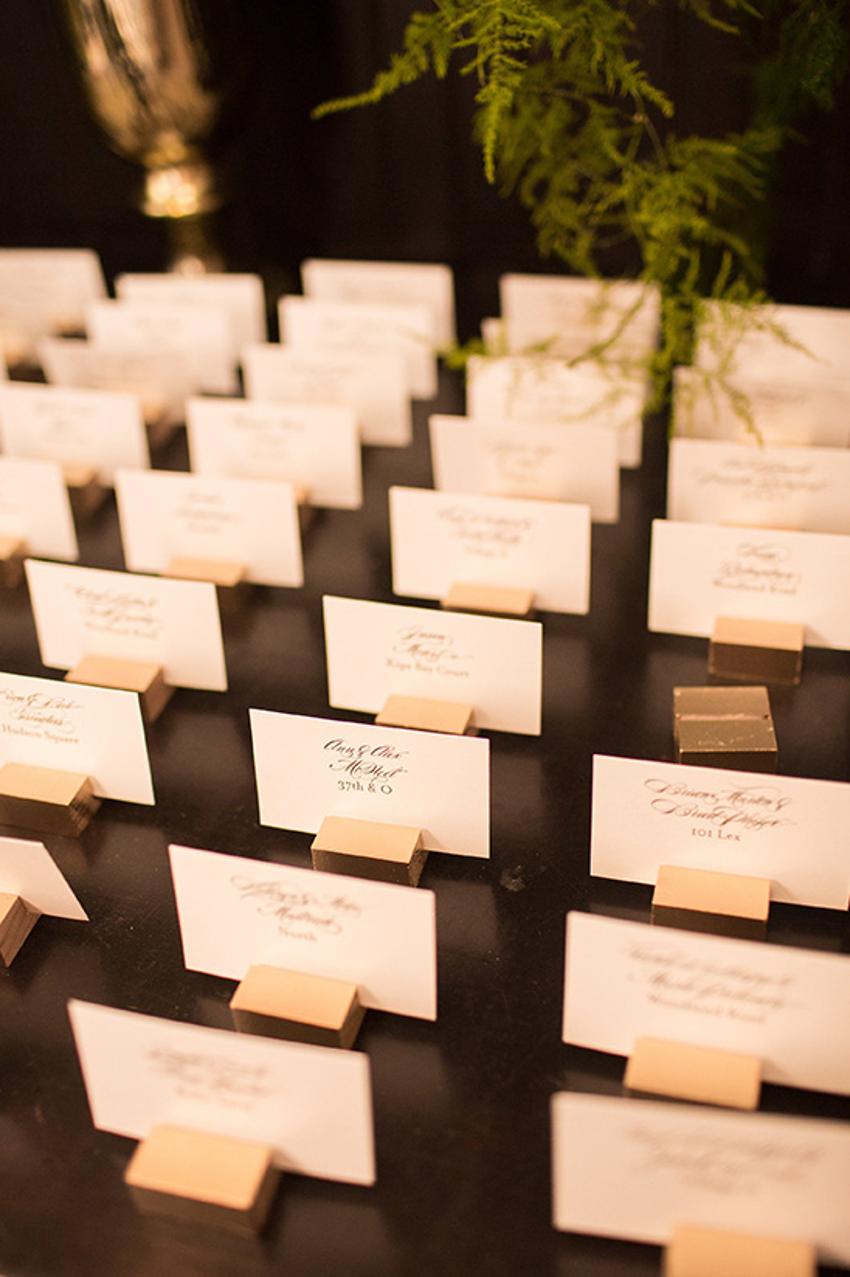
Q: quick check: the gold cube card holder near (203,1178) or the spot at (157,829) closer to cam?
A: gold cube card holder near (203,1178)
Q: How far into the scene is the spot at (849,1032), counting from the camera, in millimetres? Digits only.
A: 511
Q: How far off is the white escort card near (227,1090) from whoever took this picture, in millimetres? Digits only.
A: 507
